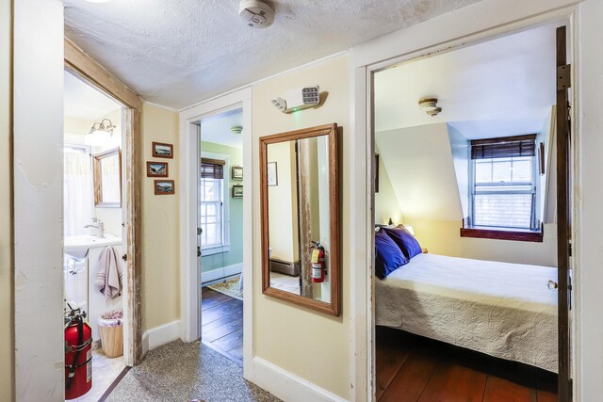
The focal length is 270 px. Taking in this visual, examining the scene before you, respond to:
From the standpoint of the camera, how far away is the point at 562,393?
3.59 feet

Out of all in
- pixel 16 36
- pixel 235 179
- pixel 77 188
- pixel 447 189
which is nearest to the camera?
pixel 16 36

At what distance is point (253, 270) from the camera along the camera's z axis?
6.73ft

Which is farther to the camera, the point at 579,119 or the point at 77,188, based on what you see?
the point at 77,188

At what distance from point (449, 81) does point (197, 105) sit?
2.07 meters

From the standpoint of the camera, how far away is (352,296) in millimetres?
1563

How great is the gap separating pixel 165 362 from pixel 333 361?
1.50 m

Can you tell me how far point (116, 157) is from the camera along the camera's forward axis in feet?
9.39

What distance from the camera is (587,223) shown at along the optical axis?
101 cm

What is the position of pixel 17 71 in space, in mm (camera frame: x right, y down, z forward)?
(-1041, -477, 1008)

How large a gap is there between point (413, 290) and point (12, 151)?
2.61m

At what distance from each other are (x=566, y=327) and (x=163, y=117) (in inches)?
118

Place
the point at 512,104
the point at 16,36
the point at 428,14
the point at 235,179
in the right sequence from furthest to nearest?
the point at 235,179, the point at 512,104, the point at 428,14, the point at 16,36

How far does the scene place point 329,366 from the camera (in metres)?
1.68

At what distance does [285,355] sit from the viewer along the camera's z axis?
1892 mm

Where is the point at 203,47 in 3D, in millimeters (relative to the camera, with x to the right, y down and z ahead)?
(-534, -841, 1505)

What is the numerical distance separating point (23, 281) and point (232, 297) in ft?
9.65

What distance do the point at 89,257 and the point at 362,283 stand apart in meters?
2.44

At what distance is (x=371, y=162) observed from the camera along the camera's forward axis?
4.95ft

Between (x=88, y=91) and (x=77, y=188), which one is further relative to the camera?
(x=77, y=188)

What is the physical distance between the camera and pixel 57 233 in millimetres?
1147

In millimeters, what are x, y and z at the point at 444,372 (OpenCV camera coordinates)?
(1143, 1373, 2201)

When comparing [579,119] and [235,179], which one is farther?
[235,179]
